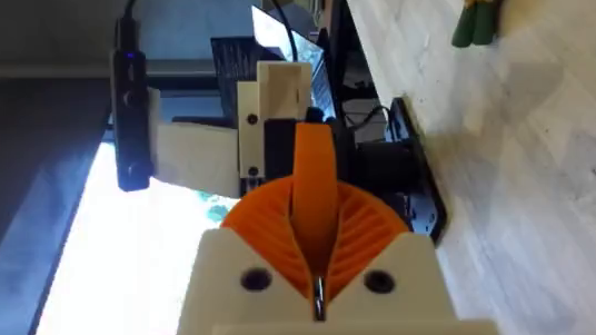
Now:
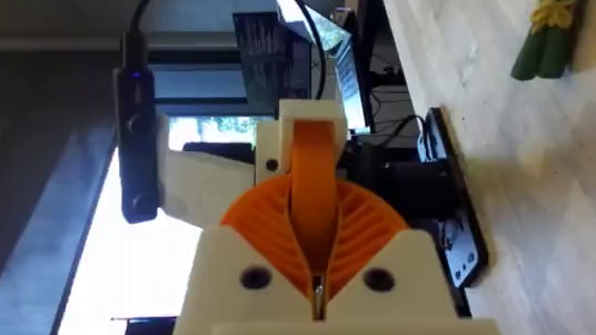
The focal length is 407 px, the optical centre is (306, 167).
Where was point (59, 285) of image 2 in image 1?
[28, 315]
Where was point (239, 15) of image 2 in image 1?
[217, 39]
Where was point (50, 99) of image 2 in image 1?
[23, 125]
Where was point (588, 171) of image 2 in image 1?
[514, 116]
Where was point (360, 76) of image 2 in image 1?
[333, 86]
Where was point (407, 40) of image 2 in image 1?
[373, 45]
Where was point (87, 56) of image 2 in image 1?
[62, 82]
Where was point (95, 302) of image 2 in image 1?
[66, 331]
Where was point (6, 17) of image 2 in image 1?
out of view
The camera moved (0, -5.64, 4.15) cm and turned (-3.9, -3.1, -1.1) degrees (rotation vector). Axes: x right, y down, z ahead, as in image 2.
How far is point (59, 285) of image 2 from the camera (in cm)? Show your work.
Same point in image 1: (28, 315)
Lens distortion: small
Without the rotation = (28, 315) rotated by (3.9, 3.1, 1.1) degrees = (62, 275)
Parallax in y = 275 - 285 = -10 px
Pixels from centre = 275 - 167 = 108 px
Depth = (focal length * move down - pixels from centre * move ahead) / parallax = (407 * (-5.64) - 108 * 4.15) / (-10) = (-2295.48 - 448.2) / (-10) = -2743.68 / (-10) = 274.4 cm
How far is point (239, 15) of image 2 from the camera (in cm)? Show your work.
Same point in image 1: (217, 39)
Lens distortion: small
Without the rotation = (217, 39) rotated by (3.9, 3.1, 1.1) degrees = (241, 8)
Parallax in y = 8 - 15 = -7 px, too small to triangulate
Estimated depth ≈ 218.8 cm
